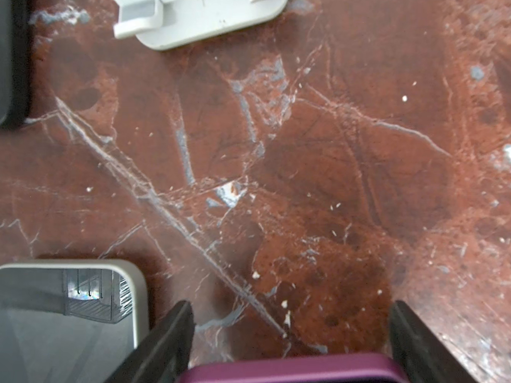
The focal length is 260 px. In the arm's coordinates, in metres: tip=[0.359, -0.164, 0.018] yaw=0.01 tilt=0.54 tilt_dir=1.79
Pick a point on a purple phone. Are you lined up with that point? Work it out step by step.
Purple phone: at (292, 378)
Where the gripper would land: (291, 320)
Offset right in the image ≈ 0.003 m
Offset up in the image ≈ -0.003 m
Image right, in the arm's axes = (cos(yaw), sin(yaw)) = (cos(0.01), sin(0.01)) = (1.000, 0.010)
Image up, in the arm's axes = (-sin(yaw), cos(yaw)) = (-0.010, 1.000)
Move = offset right × image right + offset up × image up = 0.003 × (1.000, 0.010) + (-0.003) × (-0.010, 1.000) = (0.003, -0.003) m
New position = tip + move = (0.359, -0.164) + (0.003, -0.003) = (0.362, -0.167) m
Distance to move = √(0.003² + (-0.003)²) = 0.004 m
Lined up (within 0.02 m)? 0.004 < 0.02, so yes
